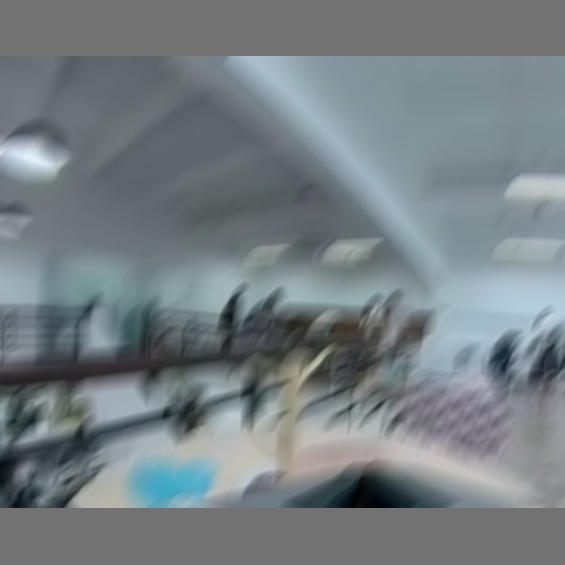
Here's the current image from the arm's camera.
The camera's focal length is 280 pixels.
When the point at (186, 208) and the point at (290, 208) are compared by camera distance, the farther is the point at (186, 208).
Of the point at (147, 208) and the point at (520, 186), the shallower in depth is the point at (520, 186).
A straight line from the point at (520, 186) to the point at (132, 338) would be 771 cm long.
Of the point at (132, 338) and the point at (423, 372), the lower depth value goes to the point at (423, 372).
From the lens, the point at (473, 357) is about 523 cm away.
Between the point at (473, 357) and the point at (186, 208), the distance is 754 cm.
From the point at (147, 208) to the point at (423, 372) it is 677 cm.
